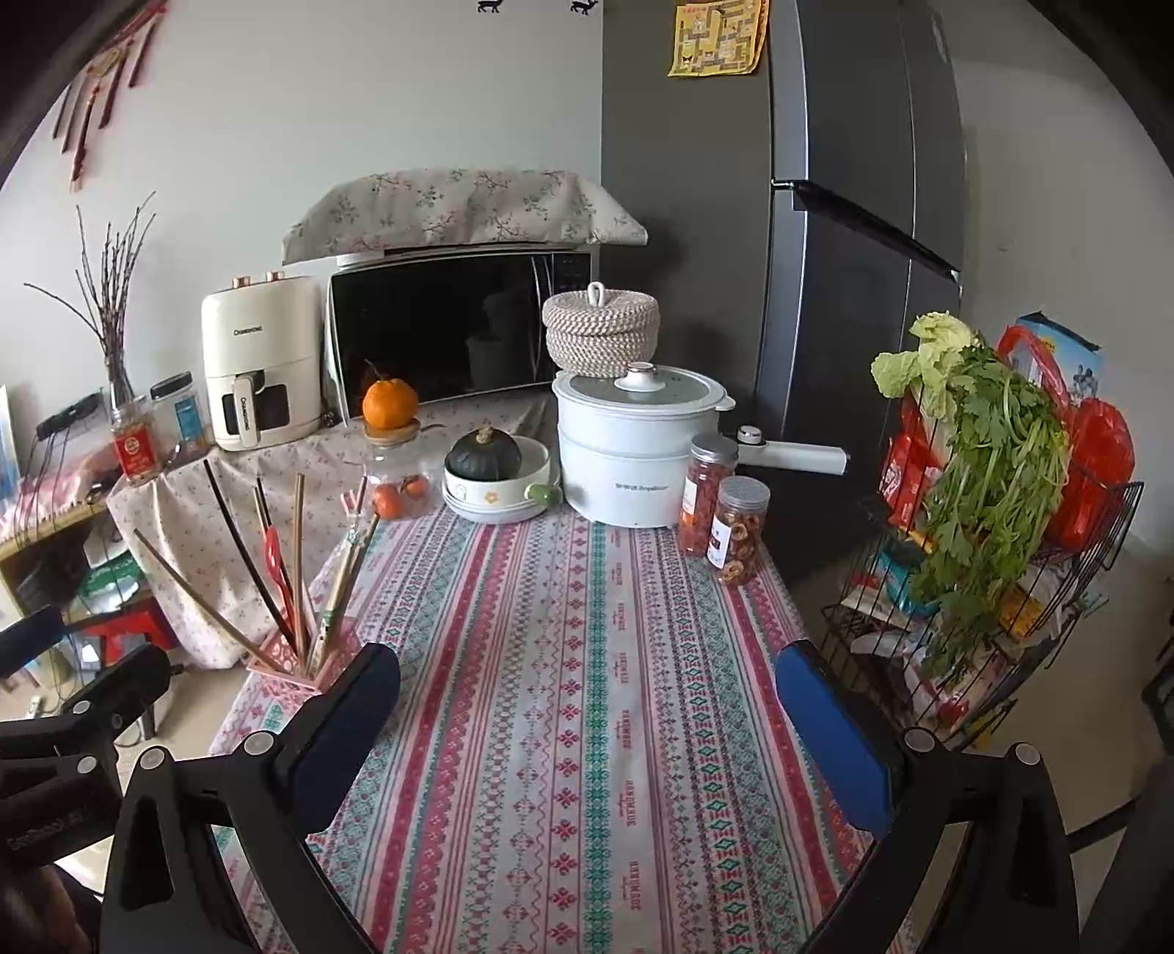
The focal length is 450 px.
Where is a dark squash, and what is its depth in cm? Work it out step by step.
Position in the image: (483, 455)
Endpoints: (449, 452), (520, 452)
Apparent size = 520 - 449 = 71 px
Real size ~ 10.0 cm
Depth = focal length * real size / apparent size = 450 * 10.0 / 71 = 63.4 cm
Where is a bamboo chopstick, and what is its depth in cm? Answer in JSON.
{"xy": [234, 634], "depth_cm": 24.5}
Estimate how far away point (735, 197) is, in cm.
59.2
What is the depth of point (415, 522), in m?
0.618
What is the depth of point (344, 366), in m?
0.605
